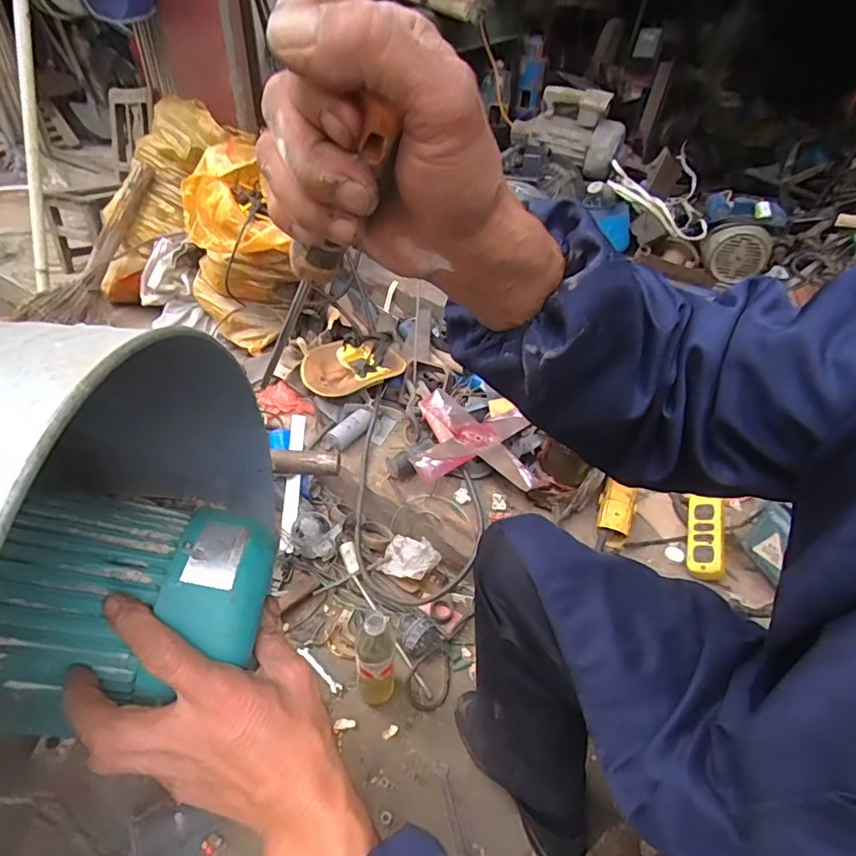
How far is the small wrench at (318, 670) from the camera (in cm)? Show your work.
Edge pixels: (299, 648), (341, 693)
Actual span across the line of sight ≈ 11.2 cm
Span in pixels = √((341 - 299)² + (693 - 648)²) = 62 px
Focal length ≈ 510 px
Depth = focal length × actual span / span in pixels = 510 × 11.2 / 62 = 92.1 cm
